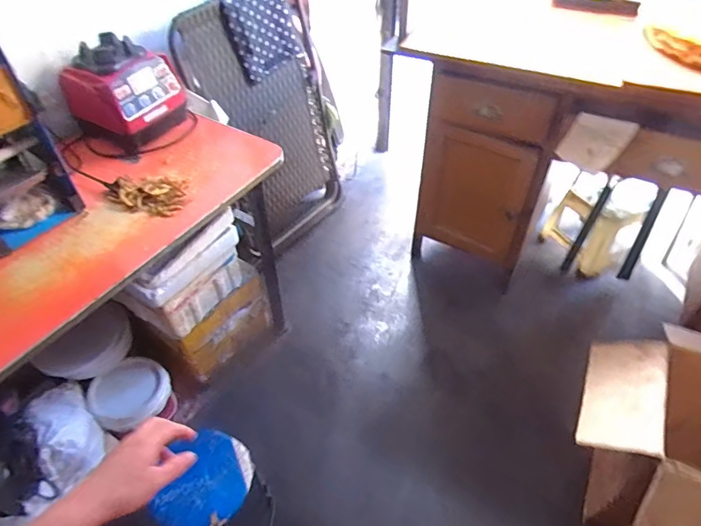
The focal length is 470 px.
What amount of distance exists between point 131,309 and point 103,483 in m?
1.097

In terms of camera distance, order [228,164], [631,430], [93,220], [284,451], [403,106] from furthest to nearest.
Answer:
[403,106] → [284,451] → [228,164] → [93,220] → [631,430]

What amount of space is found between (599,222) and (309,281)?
1130 mm

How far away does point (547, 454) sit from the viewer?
1.382 meters

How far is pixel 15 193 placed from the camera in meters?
1.067

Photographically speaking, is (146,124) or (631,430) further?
(146,124)

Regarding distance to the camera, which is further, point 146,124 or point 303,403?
point 303,403

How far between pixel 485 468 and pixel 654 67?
128.7 cm

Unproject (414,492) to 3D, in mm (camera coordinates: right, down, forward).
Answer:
(183, 666, 1372)

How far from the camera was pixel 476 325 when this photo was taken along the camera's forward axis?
1758mm

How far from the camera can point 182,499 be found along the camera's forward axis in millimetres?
1104

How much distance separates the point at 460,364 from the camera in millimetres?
1653

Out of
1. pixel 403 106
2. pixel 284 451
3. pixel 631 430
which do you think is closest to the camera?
pixel 631 430

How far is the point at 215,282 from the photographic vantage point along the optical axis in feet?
4.394

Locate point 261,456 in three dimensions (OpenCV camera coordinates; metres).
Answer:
(-0.277, 0.597, 1.424)

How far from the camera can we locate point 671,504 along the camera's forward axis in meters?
0.923

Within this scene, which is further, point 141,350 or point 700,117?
point 141,350

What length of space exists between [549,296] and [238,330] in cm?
115.0

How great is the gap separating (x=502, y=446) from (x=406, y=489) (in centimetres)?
31.2

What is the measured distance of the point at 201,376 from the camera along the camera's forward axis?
4.987 feet

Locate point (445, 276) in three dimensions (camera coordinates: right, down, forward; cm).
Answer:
(37.3, 5.7, 191.9)

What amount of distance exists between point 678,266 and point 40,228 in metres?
2.144

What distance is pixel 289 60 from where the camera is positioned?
5.826 feet
